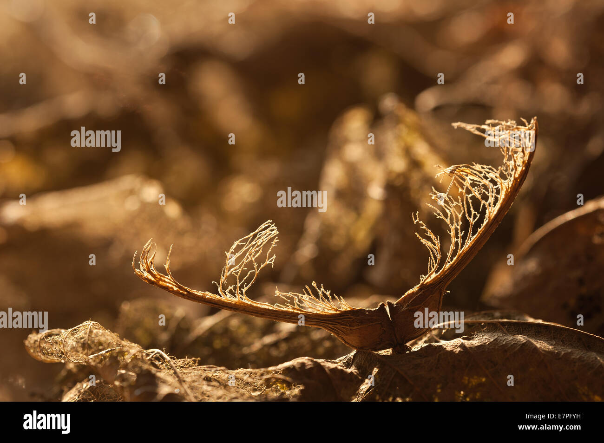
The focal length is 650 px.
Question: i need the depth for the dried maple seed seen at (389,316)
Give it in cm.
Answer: 8.5 centimetres.

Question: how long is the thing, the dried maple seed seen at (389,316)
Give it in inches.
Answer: 2.0 inches.

